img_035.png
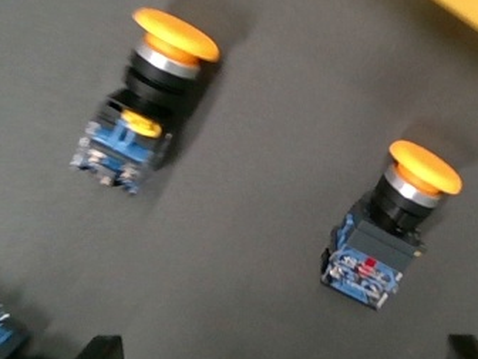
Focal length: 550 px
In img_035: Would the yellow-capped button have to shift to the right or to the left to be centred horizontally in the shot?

left

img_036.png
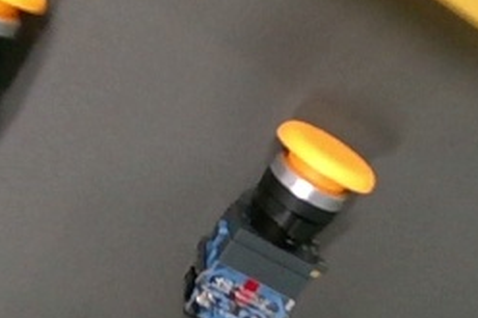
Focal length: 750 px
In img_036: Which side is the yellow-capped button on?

right

